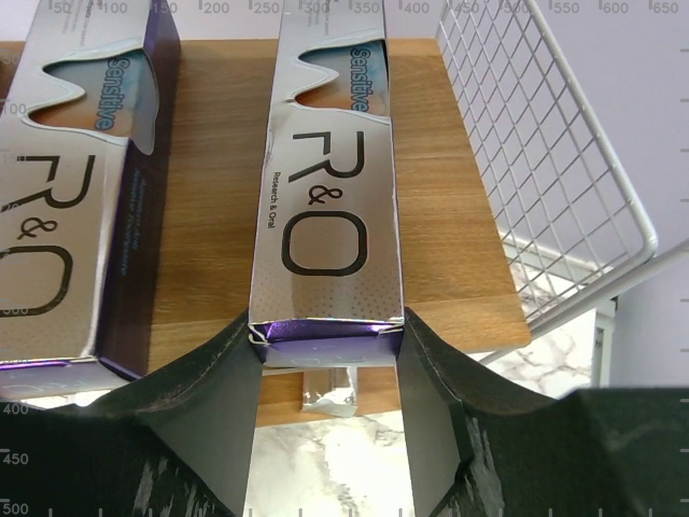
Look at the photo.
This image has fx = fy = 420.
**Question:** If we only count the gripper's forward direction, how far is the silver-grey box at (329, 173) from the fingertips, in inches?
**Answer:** 1.3 inches.

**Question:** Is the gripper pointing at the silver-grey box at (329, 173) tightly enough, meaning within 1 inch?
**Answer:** No.

